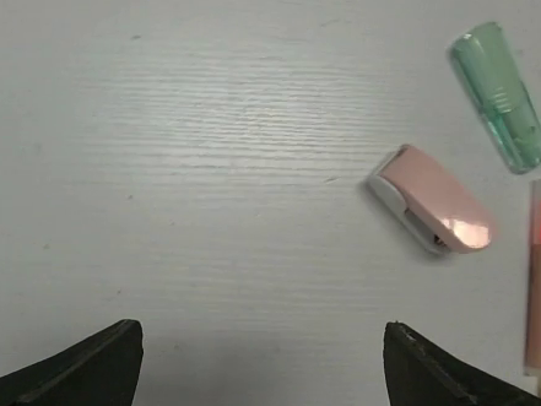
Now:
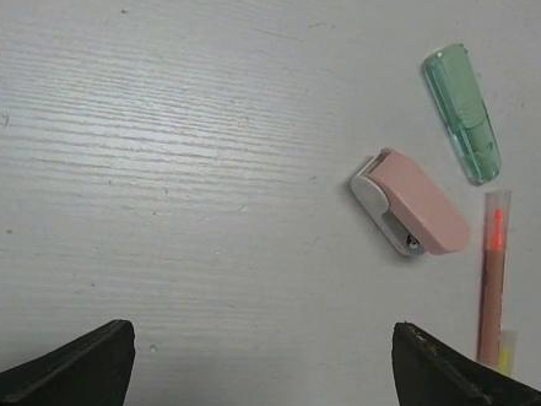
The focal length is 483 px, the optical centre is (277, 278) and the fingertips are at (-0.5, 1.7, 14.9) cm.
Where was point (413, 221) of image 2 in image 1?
[432, 219]
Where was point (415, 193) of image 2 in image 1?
[431, 190]
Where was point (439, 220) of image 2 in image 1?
[460, 217]
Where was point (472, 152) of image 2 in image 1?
[511, 139]
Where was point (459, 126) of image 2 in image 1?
[494, 112]
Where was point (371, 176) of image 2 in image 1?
[384, 174]
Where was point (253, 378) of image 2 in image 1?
[276, 377]
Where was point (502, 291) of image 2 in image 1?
out of view
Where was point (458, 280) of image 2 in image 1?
[499, 277]
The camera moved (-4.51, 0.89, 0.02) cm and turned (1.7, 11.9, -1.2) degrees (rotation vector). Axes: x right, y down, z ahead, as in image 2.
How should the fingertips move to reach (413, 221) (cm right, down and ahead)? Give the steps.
Match in image 1: (432, 219)
Lens distortion: small
Corrected for the turn = (432, 219) rotated by (-1.7, -11.9, 1.2) degrees = (328, 238)
Parallax in x = 328 - 413 = -85 px
Pixels from centre = 328 - 277 = 51 px
Depth = (focal length × move right - pixels from centre × move ahead) / parallax = (483 × (-4.51) - 51 × 0.02) / (-85) = (-2178.33 - 1.02) / (-85) = -2179.35 / (-85) = 25.6 cm
Right of the camera = (x - centre x) × depth / focal length = (413 - 277) × 25.6 / 483 = 7.2 cm
Down from the camera = (y - centre y) × depth / focal length = (221 - 278) × 25.6 / 483 = -3.0 cm
Offset = (right, down, depth) - fingertips = (7.2, -3.0, 25.6) - (-0.5, 1.7, 14.9) = (7.7, -4.7, 10.7) cm
Would closing now pinch that exact spot? no
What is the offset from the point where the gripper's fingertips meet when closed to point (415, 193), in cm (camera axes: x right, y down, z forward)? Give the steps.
Match in image 1: (431, 190)
Lens distortion: small
Corrected for the turn = (431, 190) rotated by (-1.7, -11.9, 1.2) degrees = (327, 210)
Parallax in x = 327 - 415 = -88 px
Pixels from centre = 327 - 277 = 50 px
Depth = (focal length × move right - pixels from centre × move ahead) / parallax = (483 × (-4.51) - 50 × 0.02) / (-88) = (-2178.33 - 1) / (-88) = -2179.33 / (-88) = 24.8 cm
Right of the camera = (x - centre x) × depth / focal length = (415 - 277) × 24.8 / 483 = 7.1 cm
Down from the camera = (y - centre y) × depth / focal length = (193 - 278) × 24.8 / 483 = -4.4 cm
Offset = (right, down, depth) - fingertips = (7.1, -4.4, 24.8) - (-0.5, 1.7, 14.9) = (7.6, -6.1, 9.9) cm
Would closing now pinch that exact spot? no
